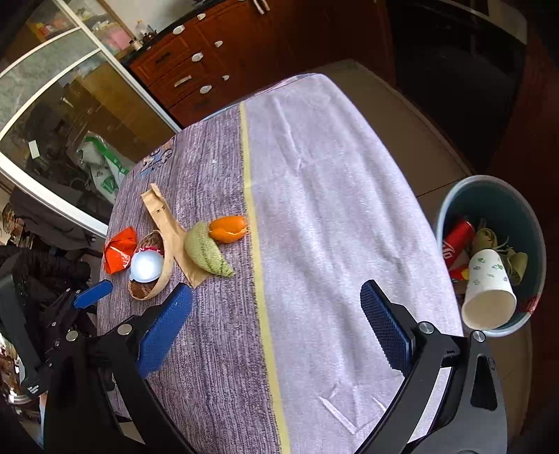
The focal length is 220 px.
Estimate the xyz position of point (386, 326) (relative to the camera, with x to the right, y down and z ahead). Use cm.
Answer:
(4.7, 4.3, 7.6)

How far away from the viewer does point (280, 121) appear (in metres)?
0.318

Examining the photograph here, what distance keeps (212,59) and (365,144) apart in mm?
1199

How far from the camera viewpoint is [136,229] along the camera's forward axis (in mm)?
350

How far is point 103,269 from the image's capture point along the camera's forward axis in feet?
1.168

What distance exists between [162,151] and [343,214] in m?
0.435

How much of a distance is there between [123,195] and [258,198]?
0.417 m

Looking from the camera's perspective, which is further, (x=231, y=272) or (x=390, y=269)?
(x=231, y=272)

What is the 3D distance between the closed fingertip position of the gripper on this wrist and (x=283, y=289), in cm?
8.2

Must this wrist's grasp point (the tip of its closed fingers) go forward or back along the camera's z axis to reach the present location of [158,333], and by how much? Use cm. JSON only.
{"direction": "back", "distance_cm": 5.9}

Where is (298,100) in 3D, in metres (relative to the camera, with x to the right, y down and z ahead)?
(0.038, -0.218, 0.327)

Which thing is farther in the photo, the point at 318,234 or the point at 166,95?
the point at 166,95

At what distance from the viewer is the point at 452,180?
23.34 inches

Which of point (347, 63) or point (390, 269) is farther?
point (347, 63)

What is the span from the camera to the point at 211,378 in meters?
0.190

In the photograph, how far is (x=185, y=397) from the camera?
18.5 centimetres

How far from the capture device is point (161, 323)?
0.075 meters

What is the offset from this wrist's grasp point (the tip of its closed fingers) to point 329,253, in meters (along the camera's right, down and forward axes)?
(0.051, -0.010, 0.076)

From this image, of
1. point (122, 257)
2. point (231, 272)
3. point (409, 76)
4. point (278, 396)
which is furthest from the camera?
point (409, 76)

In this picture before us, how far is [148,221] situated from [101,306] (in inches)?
8.83

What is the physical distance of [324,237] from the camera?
0.215m

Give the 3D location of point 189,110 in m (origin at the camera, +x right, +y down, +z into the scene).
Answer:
(-0.573, -0.758, 1.183)

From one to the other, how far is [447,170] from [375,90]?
60.4cm

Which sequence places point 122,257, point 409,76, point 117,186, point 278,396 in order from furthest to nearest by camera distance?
point 117,186
point 409,76
point 122,257
point 278,396

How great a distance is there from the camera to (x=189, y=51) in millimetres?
840

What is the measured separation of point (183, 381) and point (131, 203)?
38.8 centimetres

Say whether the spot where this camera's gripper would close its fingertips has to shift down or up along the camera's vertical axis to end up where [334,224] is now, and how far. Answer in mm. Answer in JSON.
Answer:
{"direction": "up", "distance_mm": 38}
